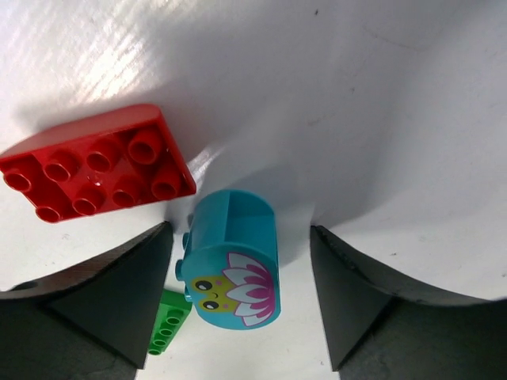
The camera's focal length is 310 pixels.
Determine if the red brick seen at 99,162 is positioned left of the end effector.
yes
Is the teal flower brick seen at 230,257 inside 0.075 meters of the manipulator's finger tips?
yes
